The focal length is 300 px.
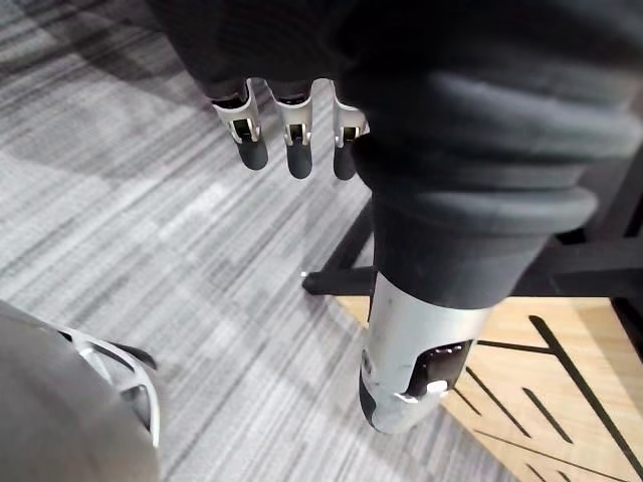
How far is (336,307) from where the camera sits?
2.665 ft

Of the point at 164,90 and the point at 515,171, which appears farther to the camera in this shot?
the point at 164,90

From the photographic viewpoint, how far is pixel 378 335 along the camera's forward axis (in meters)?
0.10

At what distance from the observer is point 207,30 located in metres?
0.07

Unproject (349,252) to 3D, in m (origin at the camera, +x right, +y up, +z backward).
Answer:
(0.054, -0.008, -0.863)

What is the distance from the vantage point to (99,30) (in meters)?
0.61

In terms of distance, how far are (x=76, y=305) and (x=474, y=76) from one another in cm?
67.3

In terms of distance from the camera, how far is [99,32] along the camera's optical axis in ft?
2.01

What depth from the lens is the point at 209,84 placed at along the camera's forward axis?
0.332ft

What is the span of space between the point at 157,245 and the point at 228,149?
0.28 m

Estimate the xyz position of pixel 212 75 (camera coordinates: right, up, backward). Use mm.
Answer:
(-36, 53, -93)

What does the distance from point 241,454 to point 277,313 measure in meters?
0.29

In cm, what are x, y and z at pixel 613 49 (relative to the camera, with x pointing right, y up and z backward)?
(4.1, 2.9, -4.4)

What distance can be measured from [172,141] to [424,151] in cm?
72.5

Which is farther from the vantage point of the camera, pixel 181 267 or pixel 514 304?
pixel 181 267

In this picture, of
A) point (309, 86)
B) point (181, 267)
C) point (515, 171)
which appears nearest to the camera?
point (515, 171)

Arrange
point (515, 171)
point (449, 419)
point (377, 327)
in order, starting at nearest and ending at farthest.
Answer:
1. point (515, 171)
2. point (377, 327)
3. point (449, 419)

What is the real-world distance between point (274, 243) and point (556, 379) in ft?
1.95

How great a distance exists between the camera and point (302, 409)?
72.1 cm

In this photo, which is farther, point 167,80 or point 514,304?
point 167,80

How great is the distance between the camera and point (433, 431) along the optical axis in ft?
3.06

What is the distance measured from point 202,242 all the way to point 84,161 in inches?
9.86

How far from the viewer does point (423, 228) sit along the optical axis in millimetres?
70
